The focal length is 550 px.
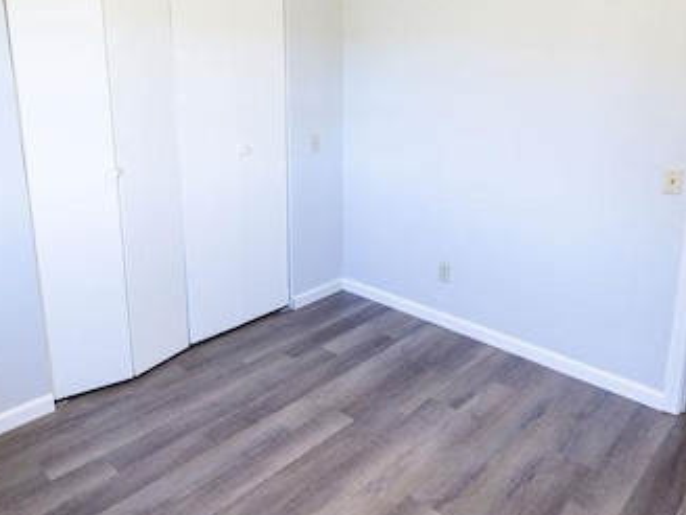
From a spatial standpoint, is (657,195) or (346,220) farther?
(346,220)

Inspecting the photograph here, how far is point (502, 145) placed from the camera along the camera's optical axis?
2.79 meters

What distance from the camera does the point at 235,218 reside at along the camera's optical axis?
3.13 meters

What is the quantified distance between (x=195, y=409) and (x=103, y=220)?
0.96 metres

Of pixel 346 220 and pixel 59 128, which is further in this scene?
pixel 346 220

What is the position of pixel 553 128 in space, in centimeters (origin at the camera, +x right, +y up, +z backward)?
(102, 63, -258)

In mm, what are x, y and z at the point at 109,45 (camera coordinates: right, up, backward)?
(-1030, 947, -2353)

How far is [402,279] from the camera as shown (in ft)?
11.6

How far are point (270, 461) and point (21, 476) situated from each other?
943 millimetres

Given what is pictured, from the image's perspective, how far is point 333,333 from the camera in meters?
3.31

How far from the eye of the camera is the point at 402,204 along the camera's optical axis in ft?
11.1

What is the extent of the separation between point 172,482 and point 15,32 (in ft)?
6.05

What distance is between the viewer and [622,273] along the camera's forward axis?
2.55 metres

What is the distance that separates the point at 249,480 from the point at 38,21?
199cm

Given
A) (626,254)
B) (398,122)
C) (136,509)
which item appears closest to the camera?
(136,509)

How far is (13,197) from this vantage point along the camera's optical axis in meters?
2.25

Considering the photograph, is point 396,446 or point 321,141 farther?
point 321,141

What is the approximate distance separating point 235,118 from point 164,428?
1567 millimetres

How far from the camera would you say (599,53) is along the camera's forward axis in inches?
91.7

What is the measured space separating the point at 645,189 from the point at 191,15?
89.9 inches

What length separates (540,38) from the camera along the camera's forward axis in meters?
2.49

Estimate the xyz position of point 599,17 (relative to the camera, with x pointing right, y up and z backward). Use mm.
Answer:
(1134, 1062, -2290)

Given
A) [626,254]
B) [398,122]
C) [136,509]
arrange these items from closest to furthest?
[136,509]
[626,254]
[398,122]
